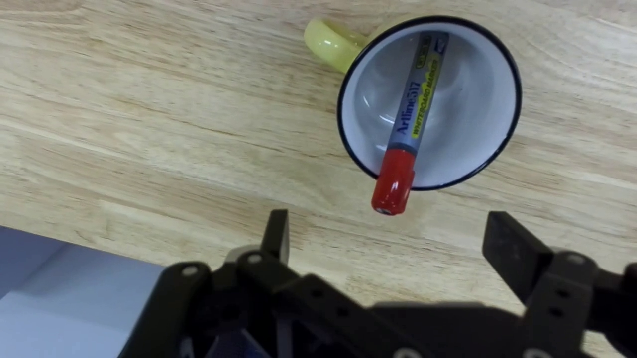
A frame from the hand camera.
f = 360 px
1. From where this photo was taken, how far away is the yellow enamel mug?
The camera depth at the yellow enamel mug is 9.1 in.
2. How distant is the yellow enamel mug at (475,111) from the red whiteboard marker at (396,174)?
The direct distance between the red whiteboard marker at (396,174) and the yellow enamel mug at (475,111) works out to 3.0 in.
